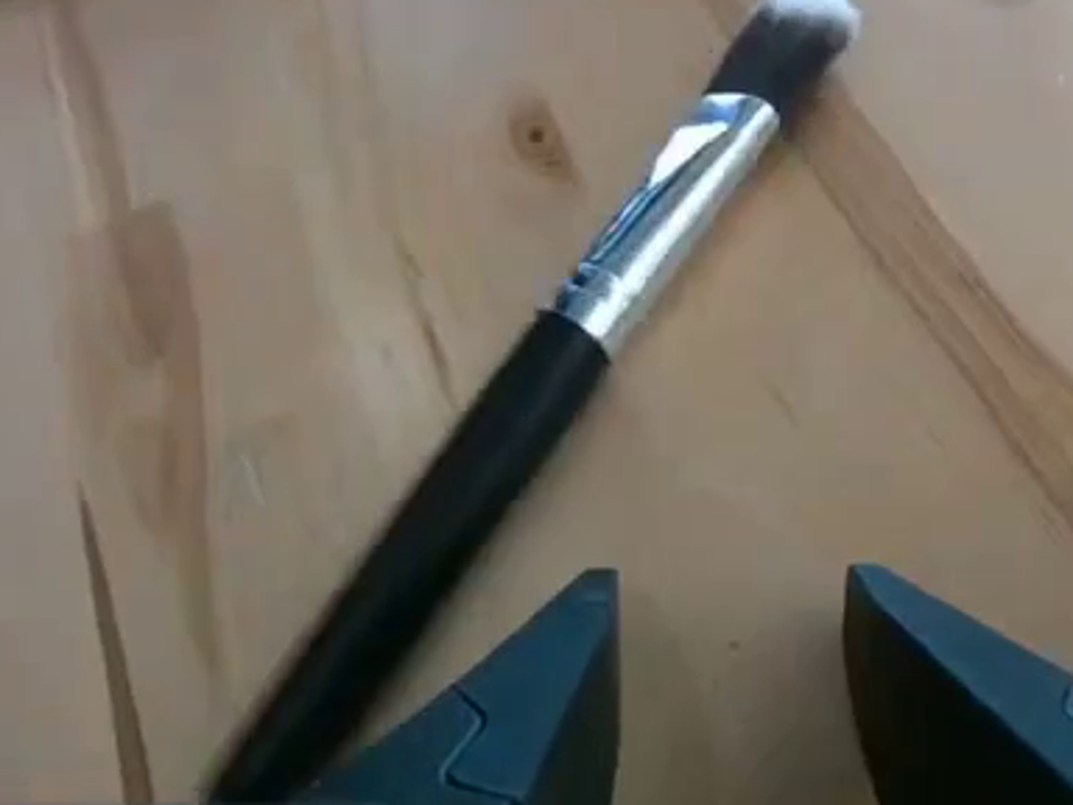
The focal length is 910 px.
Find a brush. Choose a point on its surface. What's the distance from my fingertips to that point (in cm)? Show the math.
Where the fingertips would meet: pixel (751, 613), depth ≈ 10.9 cm
Brush: pixel (800, 29), depth ≈ 14.8 cm
Forward = object depth - fingertip depth = 14.8 - 10.9 = 3.9 cm
Right of the fingertips ≈ 1.2 cm
Down from the fingertips ≈ -8.9 cm
Total distance = √(forward² + right² + down²) = √(3.9² + 1.2² + (-8.9)²) = 9.8 cm
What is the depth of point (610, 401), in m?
0.128
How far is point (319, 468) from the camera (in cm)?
12.9
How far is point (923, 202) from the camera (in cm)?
13.5
